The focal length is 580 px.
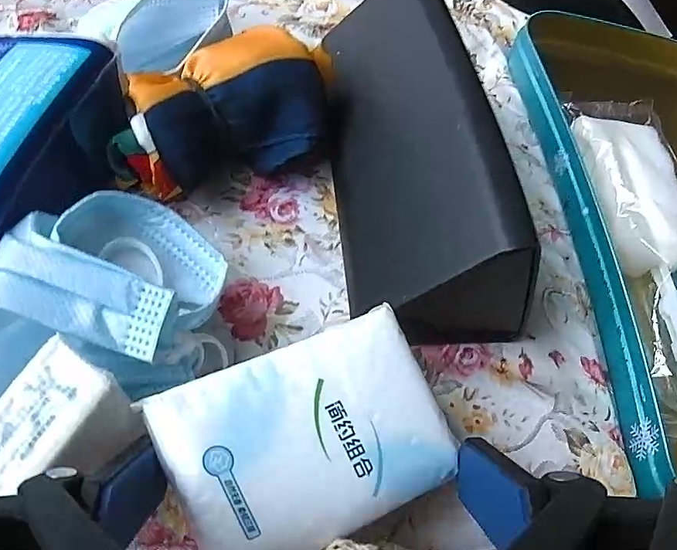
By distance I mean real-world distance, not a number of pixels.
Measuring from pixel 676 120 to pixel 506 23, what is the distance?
128 millimetres

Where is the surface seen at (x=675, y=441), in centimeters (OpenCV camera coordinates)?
(13.9, 6.5, 19.9)

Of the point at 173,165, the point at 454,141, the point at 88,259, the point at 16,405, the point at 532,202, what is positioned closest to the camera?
the point at 16,405

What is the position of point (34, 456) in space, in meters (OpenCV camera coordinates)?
(-0.072, 0.042, 0.118)

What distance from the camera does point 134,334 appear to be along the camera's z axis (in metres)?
0.146

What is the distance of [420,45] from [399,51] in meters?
0.011

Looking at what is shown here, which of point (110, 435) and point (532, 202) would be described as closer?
point (110, 435)

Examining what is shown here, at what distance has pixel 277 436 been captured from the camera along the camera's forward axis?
0.127 metres

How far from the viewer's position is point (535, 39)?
308mm

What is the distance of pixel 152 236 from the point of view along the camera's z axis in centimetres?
17.8

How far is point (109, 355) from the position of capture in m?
0.145

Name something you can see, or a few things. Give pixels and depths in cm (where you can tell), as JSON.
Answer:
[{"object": "glasses case", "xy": [425, 153]}, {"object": "tin", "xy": [596, 260], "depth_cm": 22.6}]

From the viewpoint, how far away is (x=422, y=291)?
0.169 m

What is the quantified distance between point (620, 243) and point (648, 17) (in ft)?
1.885

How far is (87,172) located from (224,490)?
136 millimetres

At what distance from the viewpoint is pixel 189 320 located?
16.9 centimetres

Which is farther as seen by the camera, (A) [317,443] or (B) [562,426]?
(B) [562,426]

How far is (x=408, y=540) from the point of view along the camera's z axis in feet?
0.529
